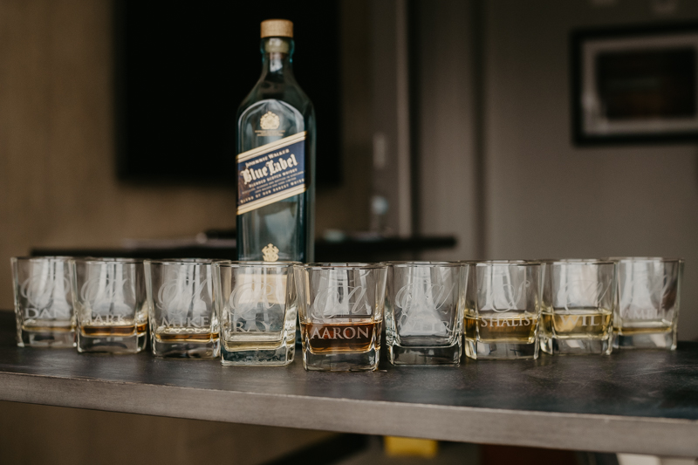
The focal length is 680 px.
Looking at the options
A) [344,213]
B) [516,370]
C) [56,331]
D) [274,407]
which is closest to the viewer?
[274,407]

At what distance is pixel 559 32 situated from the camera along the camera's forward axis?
411 cm

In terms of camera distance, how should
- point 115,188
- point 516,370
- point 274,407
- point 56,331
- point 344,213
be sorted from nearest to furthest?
1. point 274,407
2. point 516,370
3. point 56,331
4. point 115,188
5. point 344,213

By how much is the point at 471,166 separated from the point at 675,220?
4.00 ft

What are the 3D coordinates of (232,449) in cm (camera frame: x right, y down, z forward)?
(-46, 85, 266)

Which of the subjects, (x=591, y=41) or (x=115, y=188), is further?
(x=591, y=41)

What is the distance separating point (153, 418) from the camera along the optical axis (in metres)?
2.29

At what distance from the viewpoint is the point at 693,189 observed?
3916 millimetres

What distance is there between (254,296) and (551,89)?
384 centimetres

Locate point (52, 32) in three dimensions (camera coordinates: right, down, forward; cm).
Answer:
(-90, -61, 206)

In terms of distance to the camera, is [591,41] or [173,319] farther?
[591,41]

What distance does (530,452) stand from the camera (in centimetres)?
186

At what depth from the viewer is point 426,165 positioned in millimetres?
4324

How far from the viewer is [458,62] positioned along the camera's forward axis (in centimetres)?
421

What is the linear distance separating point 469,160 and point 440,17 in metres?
0.91

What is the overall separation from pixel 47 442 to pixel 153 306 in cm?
153

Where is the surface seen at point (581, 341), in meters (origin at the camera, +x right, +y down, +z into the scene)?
(0.24, 0.11, 0.71)

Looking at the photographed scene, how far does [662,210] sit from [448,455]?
1.99 meters

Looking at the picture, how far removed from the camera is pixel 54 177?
2061 millimetres

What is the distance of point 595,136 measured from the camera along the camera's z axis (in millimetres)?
4090

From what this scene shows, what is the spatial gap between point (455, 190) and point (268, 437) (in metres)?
2.07

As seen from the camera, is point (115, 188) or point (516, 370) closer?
point (516, 370)

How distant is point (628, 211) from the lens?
4.03 metres
